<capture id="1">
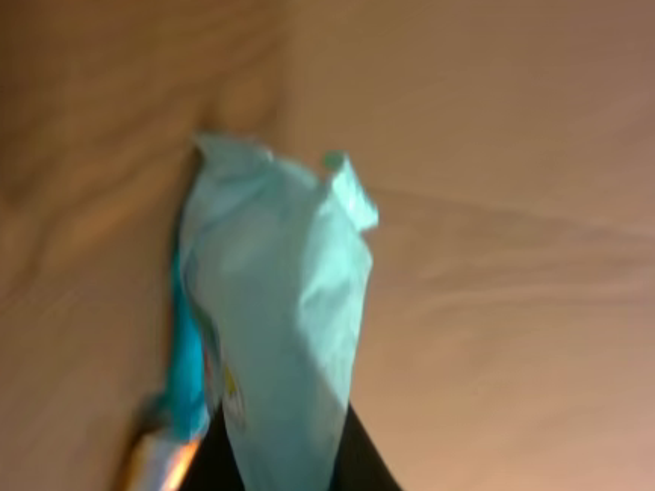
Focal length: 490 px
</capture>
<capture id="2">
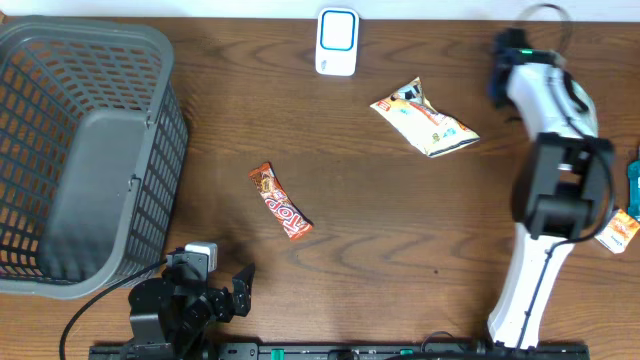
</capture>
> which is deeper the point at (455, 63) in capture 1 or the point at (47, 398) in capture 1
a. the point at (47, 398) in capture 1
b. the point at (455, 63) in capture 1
b
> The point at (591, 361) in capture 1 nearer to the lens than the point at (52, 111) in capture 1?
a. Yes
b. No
b
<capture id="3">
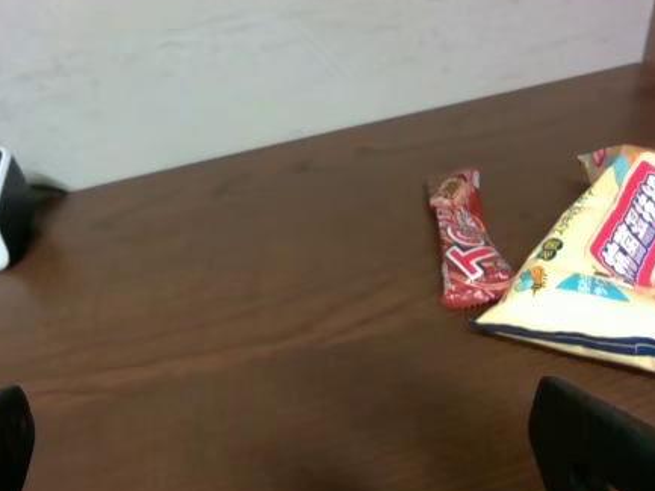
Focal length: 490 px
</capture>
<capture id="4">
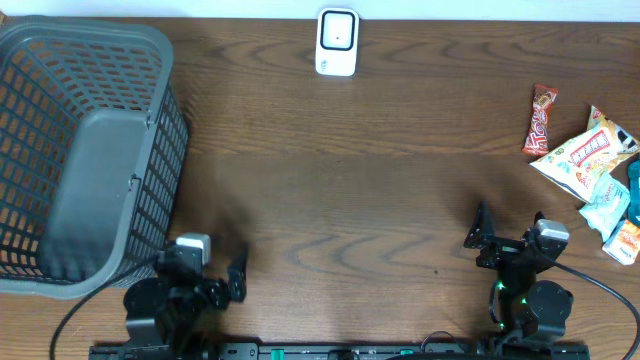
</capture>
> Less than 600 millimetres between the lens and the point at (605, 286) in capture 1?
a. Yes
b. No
a
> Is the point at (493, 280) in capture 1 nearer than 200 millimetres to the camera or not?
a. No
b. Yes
a
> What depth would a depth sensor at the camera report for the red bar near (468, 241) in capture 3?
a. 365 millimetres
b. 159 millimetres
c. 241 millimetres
a
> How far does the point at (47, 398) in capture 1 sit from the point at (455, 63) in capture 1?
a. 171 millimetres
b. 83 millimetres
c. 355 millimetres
c
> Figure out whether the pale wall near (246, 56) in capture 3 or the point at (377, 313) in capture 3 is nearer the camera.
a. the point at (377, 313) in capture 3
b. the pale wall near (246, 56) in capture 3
a
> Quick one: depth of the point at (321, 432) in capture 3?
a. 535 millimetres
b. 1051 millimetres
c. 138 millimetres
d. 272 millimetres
d
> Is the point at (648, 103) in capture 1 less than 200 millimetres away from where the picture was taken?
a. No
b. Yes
a
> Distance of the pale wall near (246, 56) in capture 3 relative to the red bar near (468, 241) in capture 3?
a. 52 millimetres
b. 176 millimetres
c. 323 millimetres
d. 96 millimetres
c
